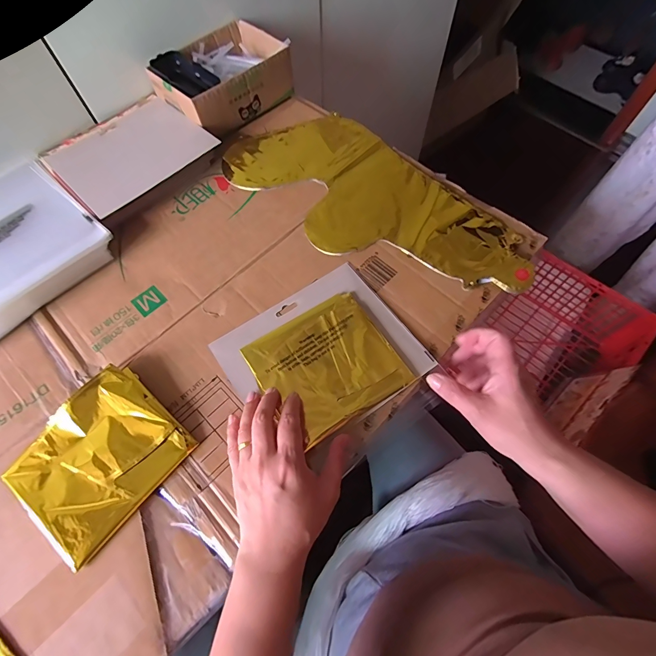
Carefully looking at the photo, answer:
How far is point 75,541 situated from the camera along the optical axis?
0.314 meters

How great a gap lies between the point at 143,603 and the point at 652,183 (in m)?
1.103

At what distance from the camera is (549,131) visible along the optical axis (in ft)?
5.659

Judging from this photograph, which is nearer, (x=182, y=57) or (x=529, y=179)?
(x=182, y=57)

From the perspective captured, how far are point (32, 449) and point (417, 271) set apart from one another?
0.458 metres

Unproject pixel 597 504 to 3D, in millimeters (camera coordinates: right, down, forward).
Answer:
(228, 150, 306)

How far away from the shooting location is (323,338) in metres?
0.397

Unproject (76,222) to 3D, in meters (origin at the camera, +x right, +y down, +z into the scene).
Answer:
(-0.326, -0.137, 0.454)

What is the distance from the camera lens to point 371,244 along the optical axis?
0.464 meters

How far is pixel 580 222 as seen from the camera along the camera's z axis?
38.71 inches

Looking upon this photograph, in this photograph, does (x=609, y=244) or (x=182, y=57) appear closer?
(x=182, y=57)

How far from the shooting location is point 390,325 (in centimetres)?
41.1

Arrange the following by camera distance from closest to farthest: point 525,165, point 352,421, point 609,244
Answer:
1. point 352,421
2. point 609,244
3. point 525,165

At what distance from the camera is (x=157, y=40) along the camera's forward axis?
1.864 feet

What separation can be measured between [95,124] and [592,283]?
3.187 feet

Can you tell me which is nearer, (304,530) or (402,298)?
(304,530)

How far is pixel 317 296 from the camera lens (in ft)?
1.407

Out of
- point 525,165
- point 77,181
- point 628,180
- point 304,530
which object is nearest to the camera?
point 304,530

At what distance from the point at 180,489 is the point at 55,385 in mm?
196

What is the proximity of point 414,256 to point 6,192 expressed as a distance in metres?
0.578

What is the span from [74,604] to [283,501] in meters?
0.208

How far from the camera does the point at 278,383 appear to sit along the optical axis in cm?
37.8

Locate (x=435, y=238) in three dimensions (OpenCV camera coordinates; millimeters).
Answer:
(138, -114, 459)
